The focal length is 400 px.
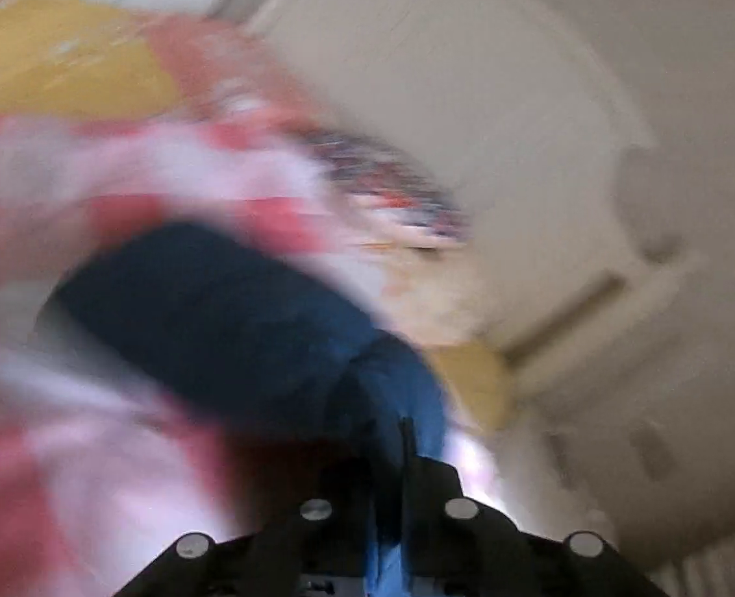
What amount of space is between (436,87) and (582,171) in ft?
1.364

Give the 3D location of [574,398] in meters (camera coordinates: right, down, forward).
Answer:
(0.506, 0.237, 0.860)

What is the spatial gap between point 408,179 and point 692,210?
0.653 meters

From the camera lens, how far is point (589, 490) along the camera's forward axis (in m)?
0.833

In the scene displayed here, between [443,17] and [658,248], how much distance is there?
78.4cm

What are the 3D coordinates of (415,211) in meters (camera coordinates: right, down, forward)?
(0.084, -0.153, 0.689)

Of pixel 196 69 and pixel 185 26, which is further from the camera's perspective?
pixel 185 26

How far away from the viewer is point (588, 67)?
711 mm

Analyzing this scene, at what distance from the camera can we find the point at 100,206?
7.22 inches

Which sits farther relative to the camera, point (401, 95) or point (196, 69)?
point (401, 95)

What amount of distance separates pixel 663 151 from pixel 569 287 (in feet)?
1.334

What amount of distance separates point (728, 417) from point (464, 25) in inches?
46.95

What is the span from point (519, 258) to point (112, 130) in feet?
2.744

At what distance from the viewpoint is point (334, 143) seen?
73.6 cm

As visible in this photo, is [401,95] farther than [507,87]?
Yes

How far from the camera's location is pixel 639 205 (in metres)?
0.728

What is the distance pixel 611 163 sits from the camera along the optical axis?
2.402ft

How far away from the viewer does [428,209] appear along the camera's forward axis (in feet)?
2.380

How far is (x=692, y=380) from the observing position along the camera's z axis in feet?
2.304

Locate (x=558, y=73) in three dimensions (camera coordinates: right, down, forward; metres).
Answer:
(0.431, -0.540, 0.751)

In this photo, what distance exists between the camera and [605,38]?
689 millimetres
